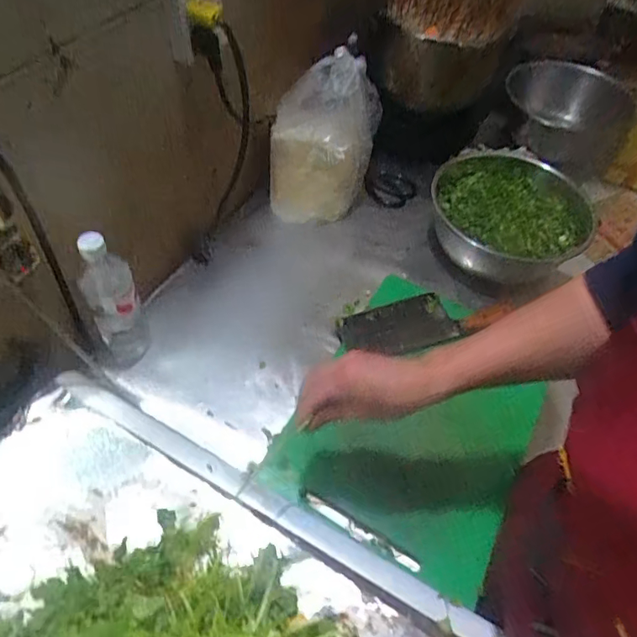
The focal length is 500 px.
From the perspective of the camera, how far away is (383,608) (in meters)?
0.55

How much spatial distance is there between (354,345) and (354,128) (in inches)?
15.38

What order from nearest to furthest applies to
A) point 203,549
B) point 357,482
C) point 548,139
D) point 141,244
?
point 203,549, point 357,482, point 141,244, point 548,139

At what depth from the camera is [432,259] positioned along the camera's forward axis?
92.2cm

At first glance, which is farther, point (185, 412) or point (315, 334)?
point (315, 334)

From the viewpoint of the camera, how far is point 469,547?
67.2 cm

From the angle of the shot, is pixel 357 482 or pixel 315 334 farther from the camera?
pixel 315 334

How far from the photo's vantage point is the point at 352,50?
0.80 meters

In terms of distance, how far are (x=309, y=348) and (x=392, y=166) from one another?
458 millimetres

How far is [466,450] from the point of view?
2.391ft

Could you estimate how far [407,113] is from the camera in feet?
3.31

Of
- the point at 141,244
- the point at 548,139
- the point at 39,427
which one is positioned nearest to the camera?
the point at 39,427

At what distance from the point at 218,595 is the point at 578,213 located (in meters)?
0.87

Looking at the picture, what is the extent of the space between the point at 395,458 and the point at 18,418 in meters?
0.51

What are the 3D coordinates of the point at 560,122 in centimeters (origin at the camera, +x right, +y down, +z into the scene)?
(55.9, -45.4, 115.7)

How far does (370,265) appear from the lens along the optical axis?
92.2cm

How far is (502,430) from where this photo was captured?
73.3 centimetres

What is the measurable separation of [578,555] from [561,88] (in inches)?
44.12

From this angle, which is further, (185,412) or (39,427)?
(185,412)

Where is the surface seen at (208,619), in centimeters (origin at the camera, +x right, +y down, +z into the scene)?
(-8.8, 24.3, 40.3)

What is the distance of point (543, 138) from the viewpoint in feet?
3.78

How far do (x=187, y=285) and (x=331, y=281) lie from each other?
0.845 ft

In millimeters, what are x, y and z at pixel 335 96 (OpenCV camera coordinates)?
(29, -371, 836)
